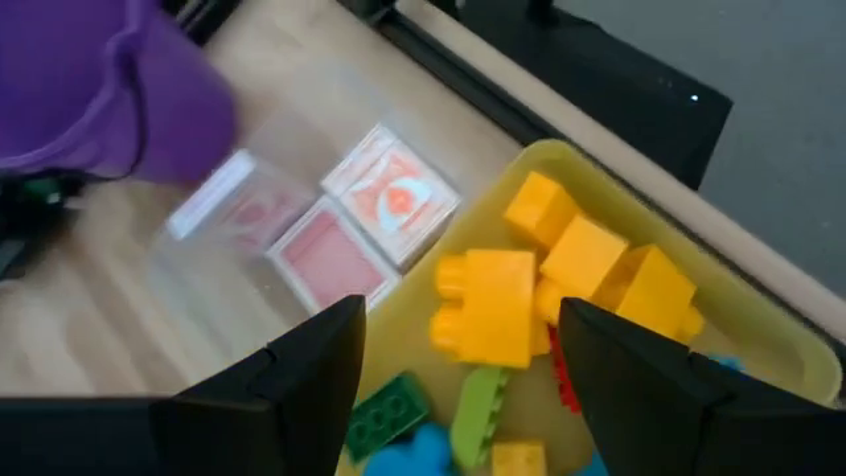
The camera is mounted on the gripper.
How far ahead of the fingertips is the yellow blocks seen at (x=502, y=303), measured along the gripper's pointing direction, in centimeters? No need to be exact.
11 cm or so.
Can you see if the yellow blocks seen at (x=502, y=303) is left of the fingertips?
No
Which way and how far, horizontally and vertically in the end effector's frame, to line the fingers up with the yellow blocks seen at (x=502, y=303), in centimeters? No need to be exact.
You'd move 3 cm to the right and 6 cm down.
